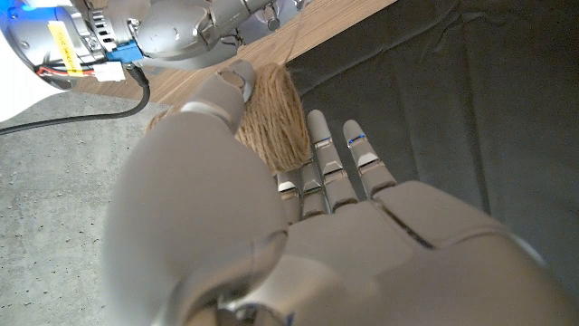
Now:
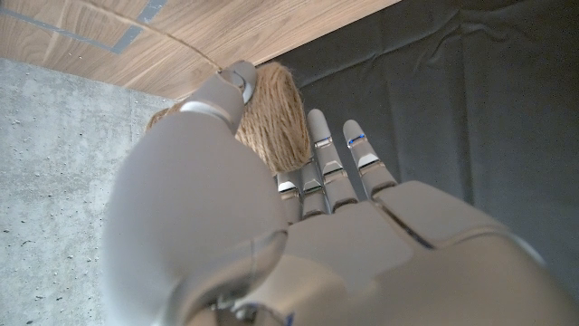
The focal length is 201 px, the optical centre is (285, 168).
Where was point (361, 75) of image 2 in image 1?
[371, 69]
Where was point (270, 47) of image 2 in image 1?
[285, 53]
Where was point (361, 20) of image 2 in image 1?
[368, 18]
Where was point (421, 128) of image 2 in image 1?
[430, 111]
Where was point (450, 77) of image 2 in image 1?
[455, 63]
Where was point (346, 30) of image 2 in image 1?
[355, 29]
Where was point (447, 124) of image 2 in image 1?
[454, 106]
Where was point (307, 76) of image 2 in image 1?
[319, 75]
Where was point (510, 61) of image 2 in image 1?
[510, 42]
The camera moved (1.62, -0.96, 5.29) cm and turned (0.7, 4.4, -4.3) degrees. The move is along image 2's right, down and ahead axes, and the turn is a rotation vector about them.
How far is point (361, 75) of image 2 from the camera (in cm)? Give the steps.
Match in image 1: (371, 69)
Lens distortion: small, but non-square pixels can throw off triangulation
Depth by eye ≈ 39.0 cm
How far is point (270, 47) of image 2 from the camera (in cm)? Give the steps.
Match in image 1: (285, 53)
Lens distortion: small, but non-square pixels can throw off triangulation
Depth by eye ≈ 47.7 cm
